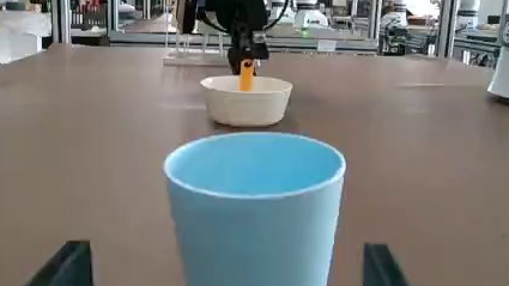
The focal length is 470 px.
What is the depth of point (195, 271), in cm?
18.4
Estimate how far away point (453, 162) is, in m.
0.478
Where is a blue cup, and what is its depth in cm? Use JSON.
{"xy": [235, 265], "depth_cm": 17.7}
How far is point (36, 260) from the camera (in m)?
0.270
